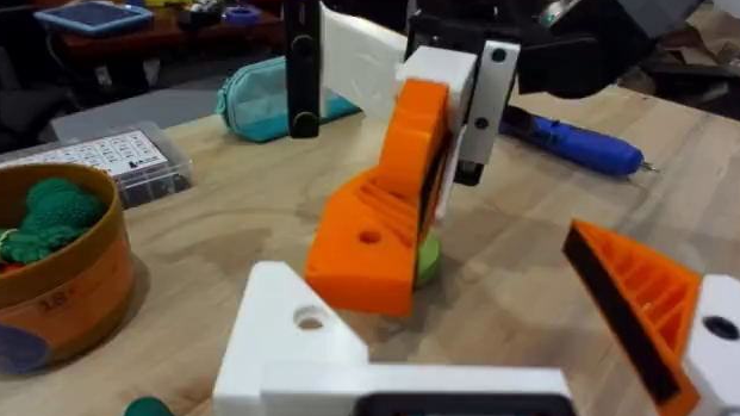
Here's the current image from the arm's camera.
Prompt: Locate the teal pouch with one point.
Response: 268,94

Prompt: what is distance of the spot at pixel 647,229 to the camera
Reply in plain English.
Response: 47.3 centimeters from the camera.

